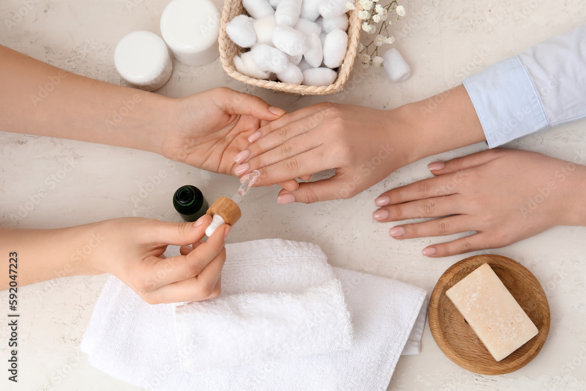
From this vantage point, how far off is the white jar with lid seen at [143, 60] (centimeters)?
~56.2 centimeters

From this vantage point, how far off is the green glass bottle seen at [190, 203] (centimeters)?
~51.8 centimeters

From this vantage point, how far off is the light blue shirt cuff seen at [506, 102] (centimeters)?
~53.8 centimeters

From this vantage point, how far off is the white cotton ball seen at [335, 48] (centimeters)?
~50.3 centimeters

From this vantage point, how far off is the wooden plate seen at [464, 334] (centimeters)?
~55.4 centimeters

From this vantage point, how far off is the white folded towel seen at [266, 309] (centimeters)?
~49.9 centimeters

